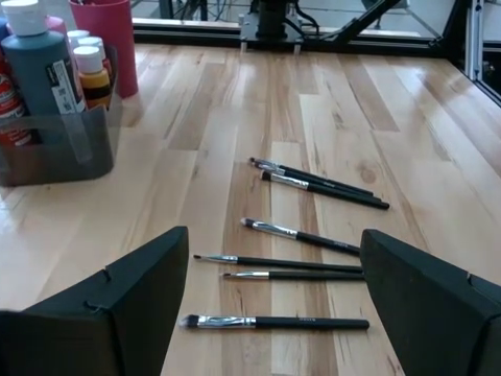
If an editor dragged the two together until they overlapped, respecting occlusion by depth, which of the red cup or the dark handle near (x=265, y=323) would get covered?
the red cup
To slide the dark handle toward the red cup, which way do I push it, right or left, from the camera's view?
left
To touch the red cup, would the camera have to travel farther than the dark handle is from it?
yes
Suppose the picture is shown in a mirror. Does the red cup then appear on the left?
no
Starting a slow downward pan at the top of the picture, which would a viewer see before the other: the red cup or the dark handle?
the red cup
